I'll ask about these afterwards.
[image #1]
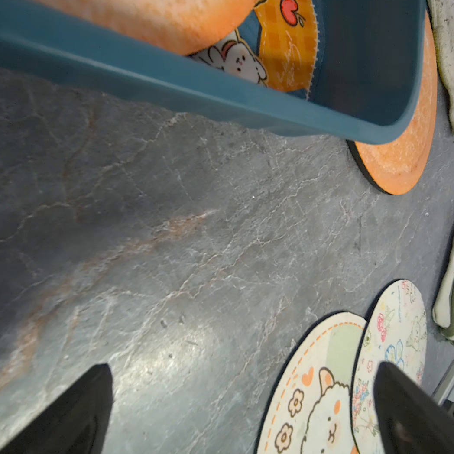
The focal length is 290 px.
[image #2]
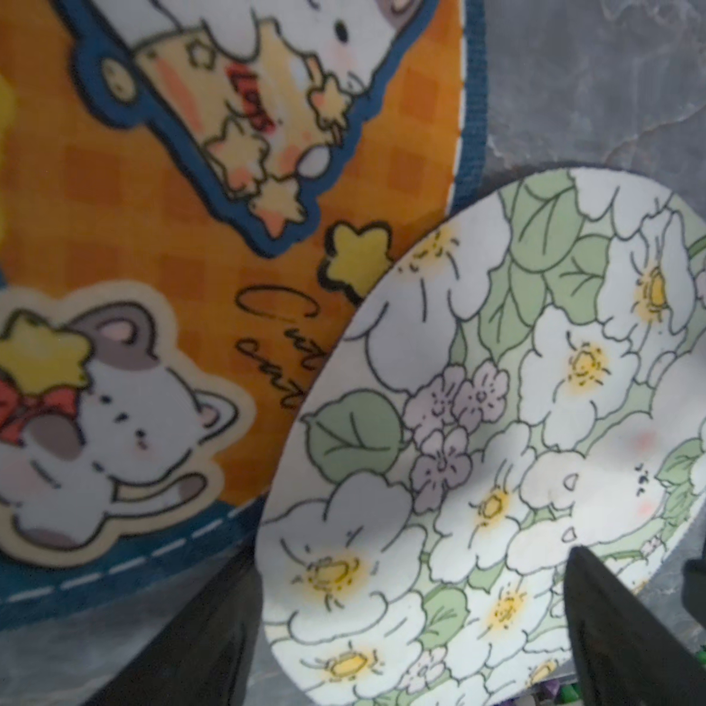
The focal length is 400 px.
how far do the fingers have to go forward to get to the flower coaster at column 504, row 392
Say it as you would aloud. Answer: three centimetres
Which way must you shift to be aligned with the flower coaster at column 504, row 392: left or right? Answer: right
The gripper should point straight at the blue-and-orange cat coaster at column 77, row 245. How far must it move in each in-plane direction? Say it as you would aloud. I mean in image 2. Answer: left by five centimetres / up by seven centimetres
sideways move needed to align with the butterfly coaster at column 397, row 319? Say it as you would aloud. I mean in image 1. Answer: right by seventeen centimetres
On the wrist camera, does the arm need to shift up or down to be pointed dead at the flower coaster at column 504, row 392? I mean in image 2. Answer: up
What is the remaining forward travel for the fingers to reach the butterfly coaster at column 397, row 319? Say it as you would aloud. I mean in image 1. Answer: seventeen centimetres
